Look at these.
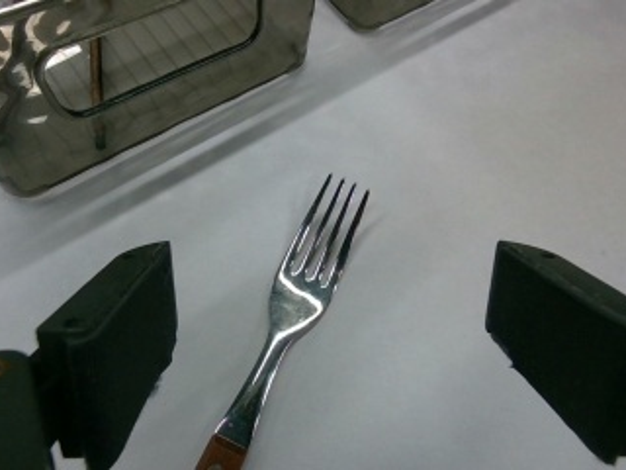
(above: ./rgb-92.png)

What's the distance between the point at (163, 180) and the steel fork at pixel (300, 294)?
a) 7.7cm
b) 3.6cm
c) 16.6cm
a) 7.7cm
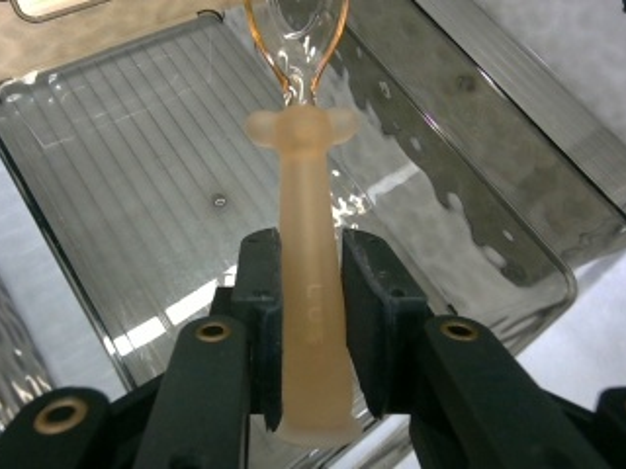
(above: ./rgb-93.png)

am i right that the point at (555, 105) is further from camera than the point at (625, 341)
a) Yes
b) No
a) Yes
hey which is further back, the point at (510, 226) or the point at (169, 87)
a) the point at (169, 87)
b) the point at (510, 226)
a) the point at (169, 87)
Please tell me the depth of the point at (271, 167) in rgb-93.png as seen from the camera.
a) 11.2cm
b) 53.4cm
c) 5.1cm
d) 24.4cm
d) 24.4cm
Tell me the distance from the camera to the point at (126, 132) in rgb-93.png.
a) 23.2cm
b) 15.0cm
a) 23.2cm
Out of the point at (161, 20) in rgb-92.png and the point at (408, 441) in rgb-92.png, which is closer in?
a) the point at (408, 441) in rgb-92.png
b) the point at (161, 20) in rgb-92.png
a) the point at (408, 441) in rgb-92.png
